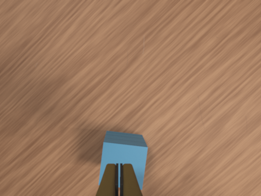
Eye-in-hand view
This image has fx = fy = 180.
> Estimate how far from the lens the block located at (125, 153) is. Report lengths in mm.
170 millimeters.
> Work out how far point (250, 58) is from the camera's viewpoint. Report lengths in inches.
8.5 inches.
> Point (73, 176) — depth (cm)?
21.2 centimeters.
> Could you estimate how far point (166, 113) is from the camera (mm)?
214 millimeters.
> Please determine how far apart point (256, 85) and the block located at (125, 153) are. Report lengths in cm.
17.4 centimeters.
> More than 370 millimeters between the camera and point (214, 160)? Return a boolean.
False
